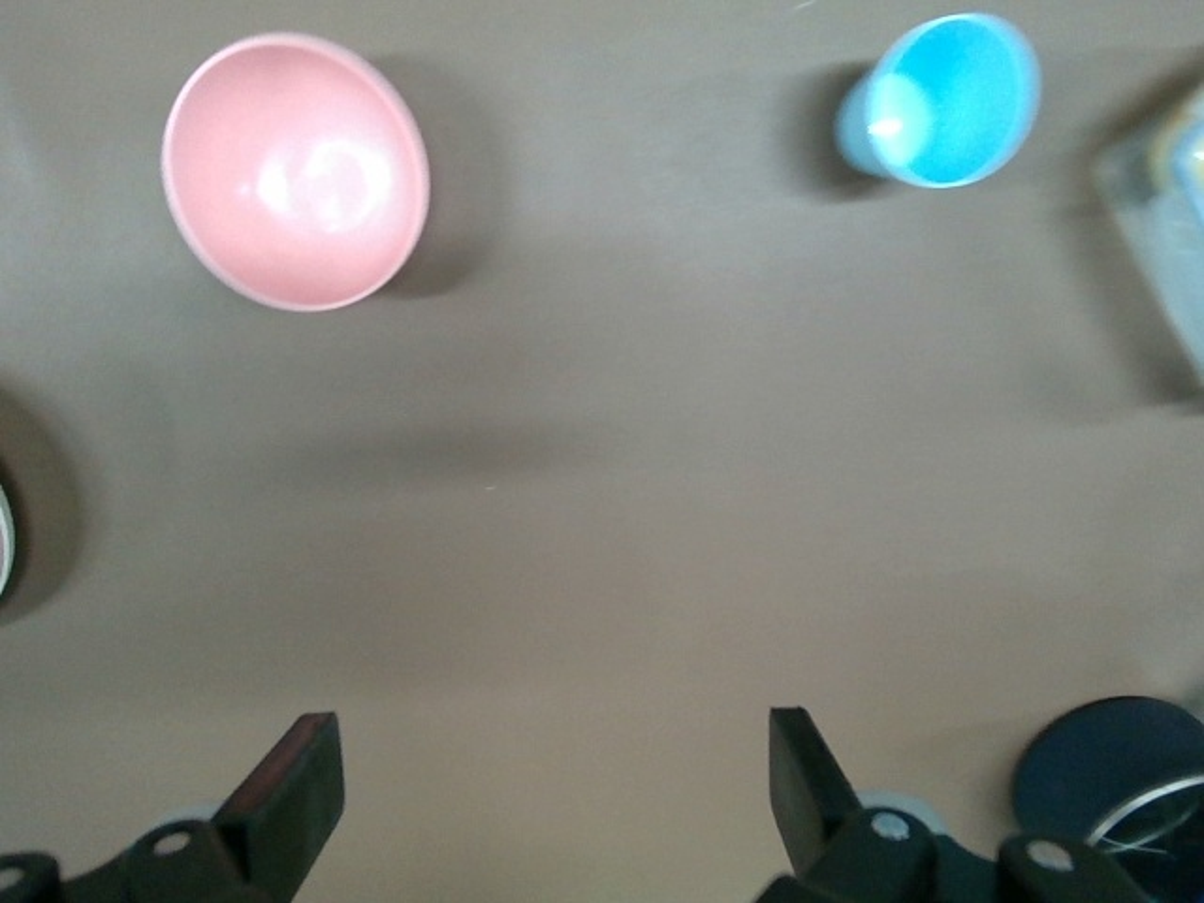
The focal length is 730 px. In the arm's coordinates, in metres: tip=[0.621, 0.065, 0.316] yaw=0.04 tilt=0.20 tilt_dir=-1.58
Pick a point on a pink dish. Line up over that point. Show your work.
Pink dish: at (294, 155)
Spot straight below the gripper: (588, 392)
Gap right in the picture ≈ -0.165 m
Gap up in the picture ≈ 0.147 m
Picture right, in the arm's axes = (cos(yaw), sin(yaw)) = (cos(0.04), sin(0.04)) = (0.999, 0.040)
Picture up, in the arm's axes = (-sin(yaw), cos(yaw)) = (-0.040, 0.999)
Move = gap right × picture right + gap up × picture up = -0.165 × (0.999, 0.040) + 0.147 × (-0.040, 0.999) = (-0.171, 0.140) m
Goal = tip + move = (0.621, 0.065) + (-0.171, 0.140) = (0.450, 0.205) m
Length of the move = √((-0.171)² + 0.140²) = 0.221 m
Lined up before moving (within 0.02 m)? 0.221 ≥ 0.02, so no
